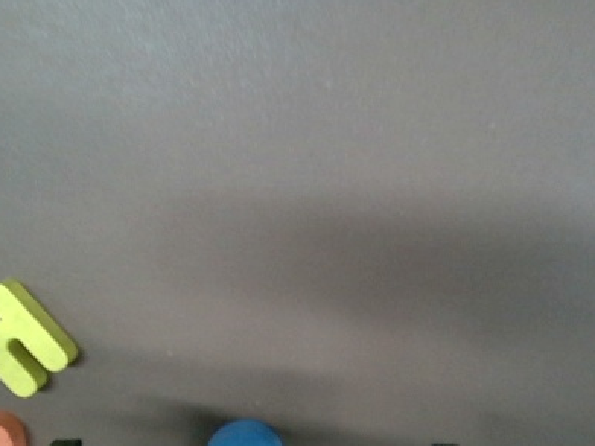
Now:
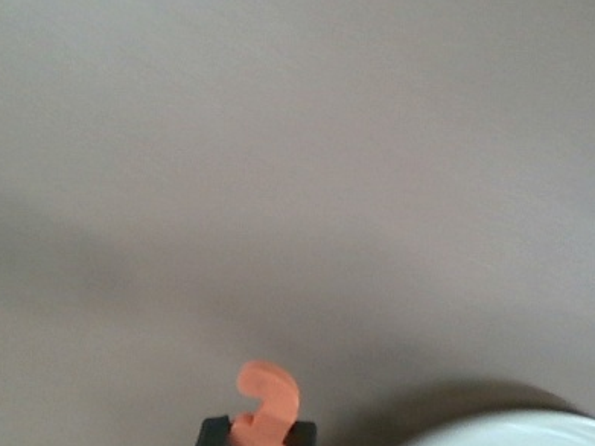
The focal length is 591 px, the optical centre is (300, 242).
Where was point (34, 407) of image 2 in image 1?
out of view
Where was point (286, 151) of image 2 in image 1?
[547, 176]
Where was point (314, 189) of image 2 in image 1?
out of view
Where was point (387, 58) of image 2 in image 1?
out of view
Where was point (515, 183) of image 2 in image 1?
out of view
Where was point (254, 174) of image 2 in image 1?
[511, 221]
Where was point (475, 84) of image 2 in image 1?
out of view
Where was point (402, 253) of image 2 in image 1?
out of view
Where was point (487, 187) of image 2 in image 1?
out of view
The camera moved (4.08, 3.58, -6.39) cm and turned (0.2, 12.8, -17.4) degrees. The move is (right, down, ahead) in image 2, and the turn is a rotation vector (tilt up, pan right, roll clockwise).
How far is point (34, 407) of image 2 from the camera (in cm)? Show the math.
Match in image 1: out of view, so can't triangulate
Depth ≈ 25.7 cm
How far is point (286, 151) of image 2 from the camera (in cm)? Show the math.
Match in image 1: (547, 176)
Lens distortion: small
Without the rotation = (547, 176) rotated by (-0.2, -12.8, 17.4) degrees = (412, 235)
Disparity in x = 412 - 286 = 126 px
Pixels from centre = 412 - 300 = 112 px
Depth = (focal length · move right - pixels from centre · move ahead) / disparity = (591 · 4.08 - 112 · (-6.39)) / 126 = (2411.28 - (-715.68)) / 126 = 3126.96 / 126 = 24.8 cm
